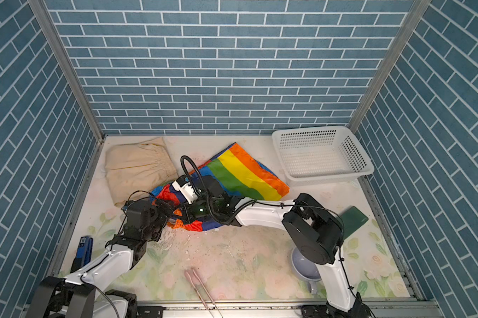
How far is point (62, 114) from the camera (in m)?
0.974
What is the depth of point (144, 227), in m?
0.705
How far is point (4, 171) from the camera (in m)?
0.697
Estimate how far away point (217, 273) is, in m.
0.844
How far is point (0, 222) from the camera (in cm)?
68.2
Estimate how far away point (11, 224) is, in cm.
72.1
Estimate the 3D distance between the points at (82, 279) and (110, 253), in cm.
11.1
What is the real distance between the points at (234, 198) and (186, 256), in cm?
28.9
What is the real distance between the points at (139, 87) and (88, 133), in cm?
34.4
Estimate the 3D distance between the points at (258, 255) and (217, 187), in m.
0.312
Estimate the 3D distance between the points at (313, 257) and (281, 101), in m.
0.751
